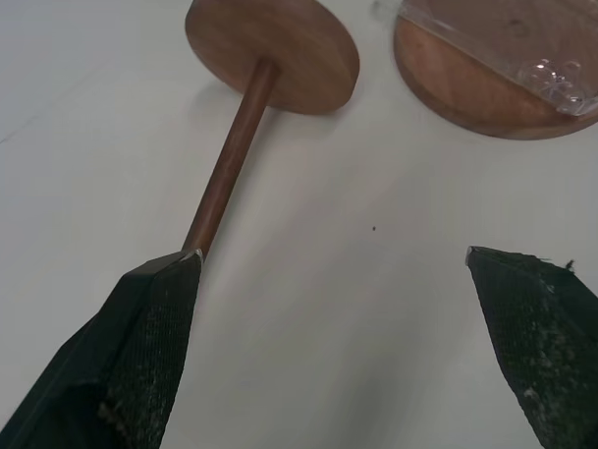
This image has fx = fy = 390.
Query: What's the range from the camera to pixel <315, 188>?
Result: 216 mm
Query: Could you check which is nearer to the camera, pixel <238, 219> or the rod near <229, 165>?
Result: the rod near <229, 165>
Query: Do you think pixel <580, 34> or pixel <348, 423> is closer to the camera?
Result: pixel <348, 423>
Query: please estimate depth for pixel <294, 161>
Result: 223 mm
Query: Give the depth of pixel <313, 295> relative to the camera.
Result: 194 mm
